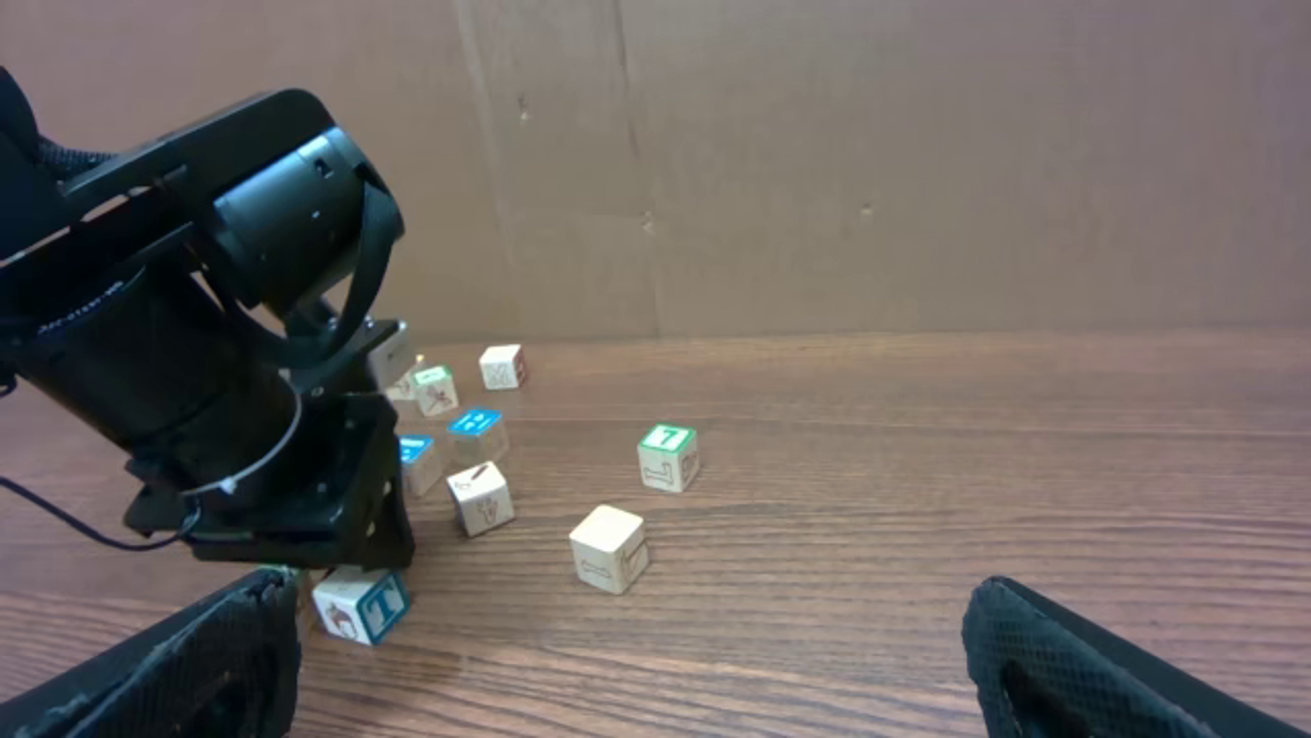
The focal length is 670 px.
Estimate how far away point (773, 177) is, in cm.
56.4
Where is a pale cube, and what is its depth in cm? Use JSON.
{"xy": [607, 540], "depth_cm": 34.5}
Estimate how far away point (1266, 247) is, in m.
0.496
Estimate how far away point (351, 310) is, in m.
0.254
